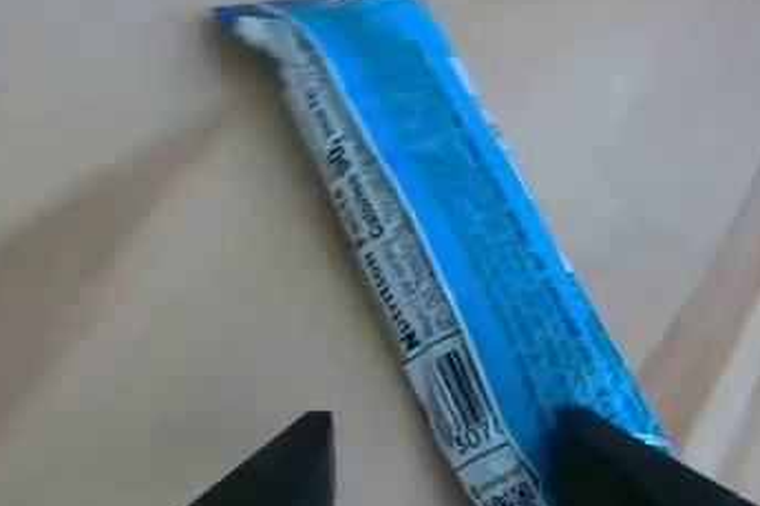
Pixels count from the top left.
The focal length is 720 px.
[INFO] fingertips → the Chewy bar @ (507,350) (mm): 16
